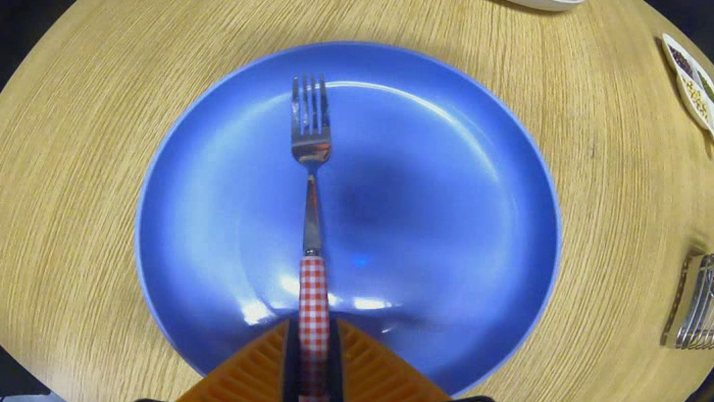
What's the depth of the fork seen at [311, 219] in this frame in centimeters? Use a full sentence.
The distance between the lens and the fork seen at [311, 219] is 16.3 cm.
In this picture, how far from the camera is the blue plate seen at [448, 219] in centimeters? Use a full sentence.
The camera sees the blue plate seen at [448, 219] at a depth of 17.4 cm.
Work out how far pixel [498, 106] is from the camera's viewpoint. Answer in centimeters. Use a full sentence.
In camera coordinates, pixel [498, 106] has a depth of 17.0 cm.
From the viewpoint of this shot, is pixel [511, 392] under 30 cm away? (Y/N)
Y
Along the viewing direction, how far away is pixel [209, 45] in centimeters? Use a full sentence.
The camera is separated from pixel [209, 45] by 19.9 cm.
